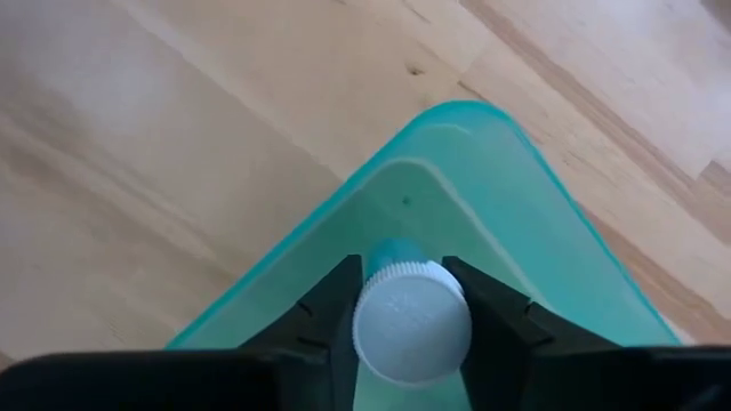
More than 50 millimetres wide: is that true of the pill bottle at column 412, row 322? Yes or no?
No.
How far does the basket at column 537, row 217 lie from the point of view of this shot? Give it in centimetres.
Estimated at 16.4 centimetres.
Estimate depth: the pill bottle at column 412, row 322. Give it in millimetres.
I'd say 79 millimetres.
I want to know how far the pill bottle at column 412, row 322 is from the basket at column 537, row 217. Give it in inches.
They're about 4.3 inches apart.
